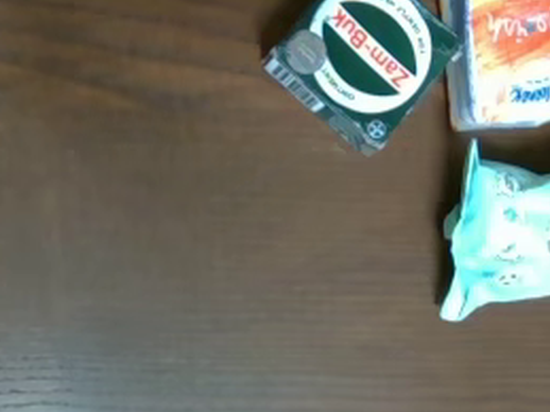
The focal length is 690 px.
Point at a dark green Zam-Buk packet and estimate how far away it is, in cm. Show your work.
Location: (359, 60)
Endpoints: (312, 6), (418, 100)
Span in the image = √((418 - 312)² + (100 - 6)²) = 142 px
Physical span ≈ 6.2 cm
Depth = focal length × physical span / span in the image = 690 × 6.2 / 142 = 30.1 cm
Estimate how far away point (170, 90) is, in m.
0.309
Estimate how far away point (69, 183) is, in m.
0.304
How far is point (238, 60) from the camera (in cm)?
31.3
